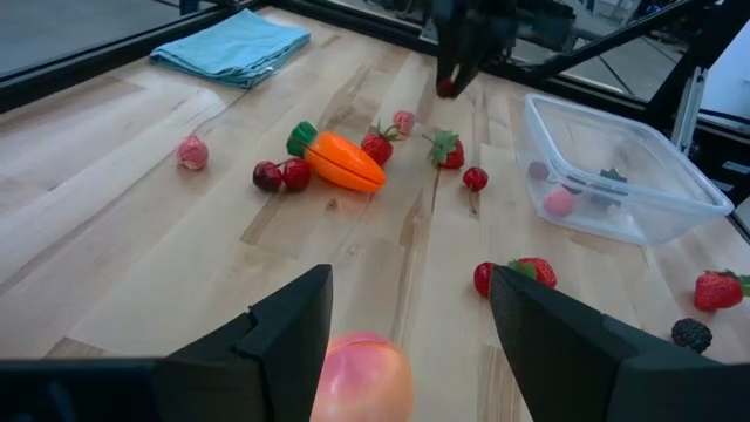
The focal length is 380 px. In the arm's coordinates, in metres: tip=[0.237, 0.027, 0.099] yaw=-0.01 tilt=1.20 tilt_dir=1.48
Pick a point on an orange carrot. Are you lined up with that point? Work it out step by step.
Orange carrot: at (341, 162)
Going straight down, the gripper lands at: (352, 415)
Error right in the image ≈ -0.021 m
Error up in the image ≈ 0.212 m
Image right, in the arm's axes = (cos(yaw), sin(yaw)) = (cos(-0.01), sin(-0.01)) = (1.000, -0.010)
Image up, in the arm's axes = (-sin(yaw), cos(yaw)) = (0.010, 1.000)
Move = error right * image right + error up * image up = -0.021 * (1.000, -0.010) + 0.212 * (0.010, 1.000) = (-0.019, 0.212) m
Target = tip + move = (0.237, 0.027) + (-0.019, 0.212) = (0.218, 0.239) m
Length of the move = sqrt((-0.019)^2 + 0.212^2) = 0.213 m
Lined up (within 0.02 m)? 0.213 >= 0.02, so no
